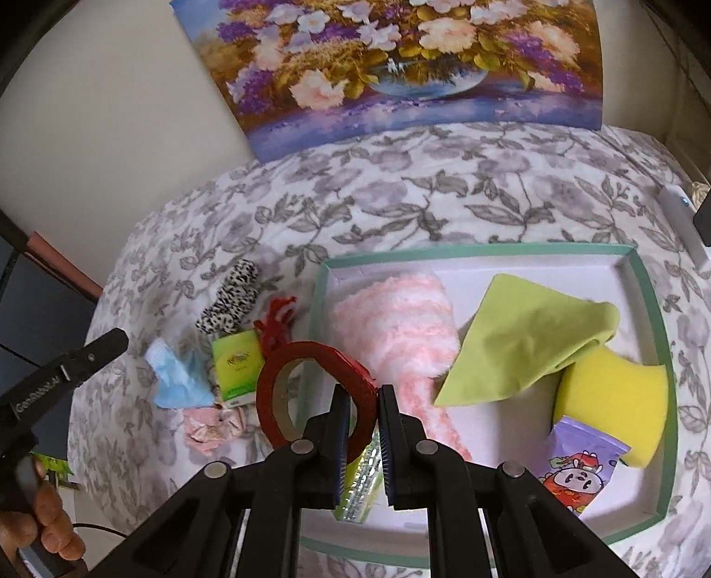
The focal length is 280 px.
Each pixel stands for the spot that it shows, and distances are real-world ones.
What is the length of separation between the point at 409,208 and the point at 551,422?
9.53 inches

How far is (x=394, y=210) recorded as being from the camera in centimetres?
29.5

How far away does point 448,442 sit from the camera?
0.151 m

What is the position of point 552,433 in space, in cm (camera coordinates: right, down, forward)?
(10.5, 7.4, 10.9)

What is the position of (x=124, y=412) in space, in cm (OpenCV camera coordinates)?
(-35.4, 17.4, 29.1)

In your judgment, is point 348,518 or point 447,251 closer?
point 348,518

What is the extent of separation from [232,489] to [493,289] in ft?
0.725

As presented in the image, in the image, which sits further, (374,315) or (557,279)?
(557,279)

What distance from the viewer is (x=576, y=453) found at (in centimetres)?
9.6

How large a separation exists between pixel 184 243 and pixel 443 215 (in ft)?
1.373

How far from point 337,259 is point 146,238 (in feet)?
1.848

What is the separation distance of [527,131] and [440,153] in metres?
0.147

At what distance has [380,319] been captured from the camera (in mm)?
171

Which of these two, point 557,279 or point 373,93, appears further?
point 373,93

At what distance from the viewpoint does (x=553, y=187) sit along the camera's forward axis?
0.808 ft

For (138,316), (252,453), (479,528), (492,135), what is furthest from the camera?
(138,316)

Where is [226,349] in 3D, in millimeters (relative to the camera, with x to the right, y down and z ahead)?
(-117, 52, 234)

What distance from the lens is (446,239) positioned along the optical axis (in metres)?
0.255

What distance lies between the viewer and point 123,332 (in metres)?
0.156

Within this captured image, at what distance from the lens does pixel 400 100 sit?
34.5 cm

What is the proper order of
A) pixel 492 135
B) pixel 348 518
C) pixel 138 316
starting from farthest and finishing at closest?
pixel 138 316 > pixel 492 135 > pixel 348 518

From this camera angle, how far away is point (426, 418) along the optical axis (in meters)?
0.163
